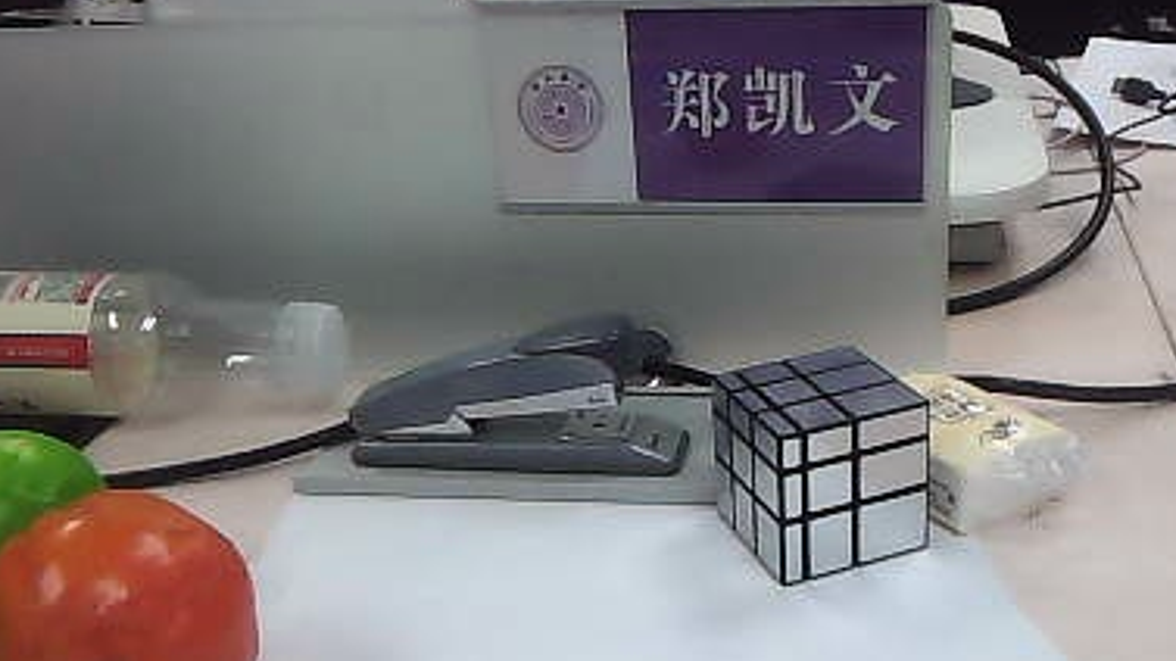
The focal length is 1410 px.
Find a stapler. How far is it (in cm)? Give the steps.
Position in the image: (525, 403)
Edge pixels: (519, 338), (519, 472)
Span in pixels = 472 - 338 = 134 px
Physical span: about 5.3 cm
Depth = focal length * physical span / span in pixels = 1410 * 5.3 / 134 = 55.8 cm
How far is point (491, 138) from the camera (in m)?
0.602
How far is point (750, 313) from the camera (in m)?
0.620
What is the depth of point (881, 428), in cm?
47.7
